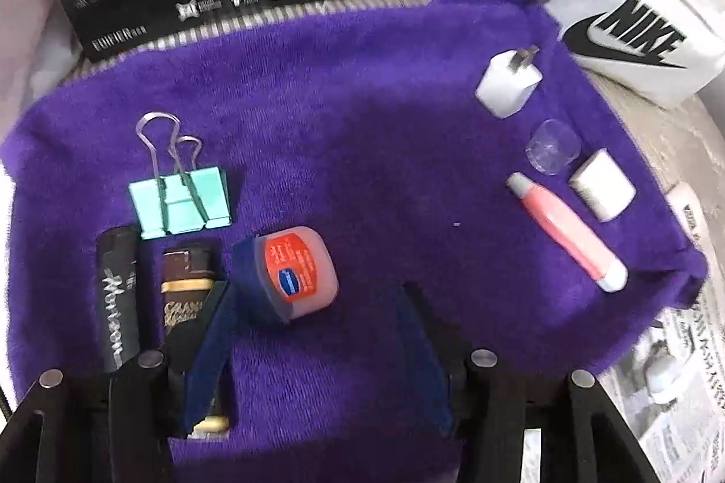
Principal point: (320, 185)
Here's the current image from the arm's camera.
> Give the position of the red label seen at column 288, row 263 in the camera frame (x right, y up, z backward), in centimetres.
(-1.0, -2.3, -12.7)
> Using a camera-centered coordinate system with x right, y up, z backward, where is the teal binder clip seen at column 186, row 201, in centimetres?
(-5.6, -0.1, -14.3)
> Compute the position of the pink tube relative to the camera in centimetres. Axis convention: x right, y up, z backward.
(11.8, -0.8, -14.8)
